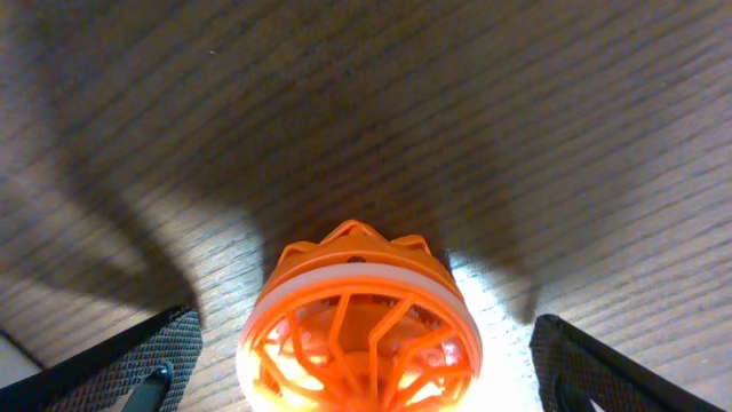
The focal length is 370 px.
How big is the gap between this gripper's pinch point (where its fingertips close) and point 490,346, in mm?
38

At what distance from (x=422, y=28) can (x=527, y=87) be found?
25 millimetres

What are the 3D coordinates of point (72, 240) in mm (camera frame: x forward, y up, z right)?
(89, -9, -71)

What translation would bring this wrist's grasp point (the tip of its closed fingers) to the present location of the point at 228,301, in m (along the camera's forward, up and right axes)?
(0.002, 0.009, -0.035)

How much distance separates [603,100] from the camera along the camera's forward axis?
78 mm

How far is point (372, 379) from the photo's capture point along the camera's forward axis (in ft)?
0.232

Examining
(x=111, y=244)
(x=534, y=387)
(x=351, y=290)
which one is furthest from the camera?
(x=534, y=387)

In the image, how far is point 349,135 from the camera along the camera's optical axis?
80 mm

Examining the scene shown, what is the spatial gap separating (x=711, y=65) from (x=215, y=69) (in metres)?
0.101

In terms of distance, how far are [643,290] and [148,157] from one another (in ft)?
0.418

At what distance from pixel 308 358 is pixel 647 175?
86 millimetres

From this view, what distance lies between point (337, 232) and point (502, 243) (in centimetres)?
4.1

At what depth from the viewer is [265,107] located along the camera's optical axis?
77 millimetres

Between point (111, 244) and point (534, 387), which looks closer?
point (111, 244)

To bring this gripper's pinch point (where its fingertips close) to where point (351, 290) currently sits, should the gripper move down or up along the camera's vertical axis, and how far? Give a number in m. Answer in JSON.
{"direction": "up", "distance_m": 0.019}

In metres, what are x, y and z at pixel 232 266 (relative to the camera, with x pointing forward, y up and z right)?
(0.093, -0.015, -0.033)

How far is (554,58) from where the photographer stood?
0.074 meters

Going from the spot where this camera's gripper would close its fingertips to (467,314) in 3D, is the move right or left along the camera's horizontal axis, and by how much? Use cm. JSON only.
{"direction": "right", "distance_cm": 2.1}

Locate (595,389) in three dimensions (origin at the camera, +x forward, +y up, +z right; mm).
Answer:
(70, -35, 44)

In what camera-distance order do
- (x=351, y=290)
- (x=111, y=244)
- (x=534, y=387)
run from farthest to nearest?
(x=534, y=387) > (x=111, y=244) > (x=351, y=290)

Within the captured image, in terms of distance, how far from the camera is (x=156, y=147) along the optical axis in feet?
0.264

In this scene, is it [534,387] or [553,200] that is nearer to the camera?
[553,200]

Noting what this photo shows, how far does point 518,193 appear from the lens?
0.282ft

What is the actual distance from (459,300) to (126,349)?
0.211 ft

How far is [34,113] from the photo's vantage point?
0.077m

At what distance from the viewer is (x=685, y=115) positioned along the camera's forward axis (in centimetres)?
7.9
